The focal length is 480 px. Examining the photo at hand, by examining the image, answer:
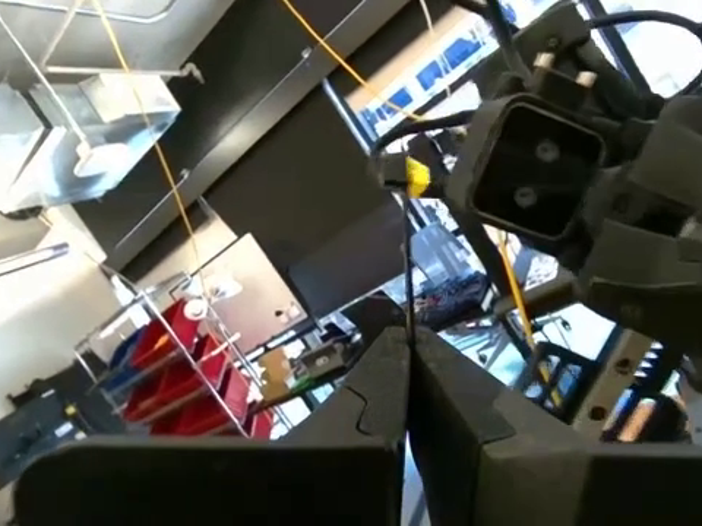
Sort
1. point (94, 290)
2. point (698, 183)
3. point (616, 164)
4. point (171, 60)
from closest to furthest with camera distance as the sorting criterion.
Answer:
point (698, 183)
point (616, 164)
point (171, 60)
point (94, 290)

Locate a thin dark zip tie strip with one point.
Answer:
(410,301)

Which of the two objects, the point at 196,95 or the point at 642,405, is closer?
the point at 642,405

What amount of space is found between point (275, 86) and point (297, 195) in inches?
32.61

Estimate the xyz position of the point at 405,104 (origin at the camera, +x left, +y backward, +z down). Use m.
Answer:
(-0.398, -3.408, -1.143)

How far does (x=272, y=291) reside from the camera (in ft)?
12.726

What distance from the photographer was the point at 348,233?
12.224 ft

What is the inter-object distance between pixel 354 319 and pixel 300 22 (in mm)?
2227

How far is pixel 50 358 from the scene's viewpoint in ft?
13.460

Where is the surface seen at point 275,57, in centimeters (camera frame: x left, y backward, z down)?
(56.2, -356.7, -153.9)

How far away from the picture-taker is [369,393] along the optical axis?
71mm

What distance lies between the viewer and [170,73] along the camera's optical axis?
3.790 m

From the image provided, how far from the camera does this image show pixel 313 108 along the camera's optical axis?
3.610 metres

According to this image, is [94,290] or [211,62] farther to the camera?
[94,290]

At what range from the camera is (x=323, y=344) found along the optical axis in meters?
2.592

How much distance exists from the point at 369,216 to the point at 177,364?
6.321ft

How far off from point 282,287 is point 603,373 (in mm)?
3744

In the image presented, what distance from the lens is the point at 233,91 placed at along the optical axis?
371.2 cm
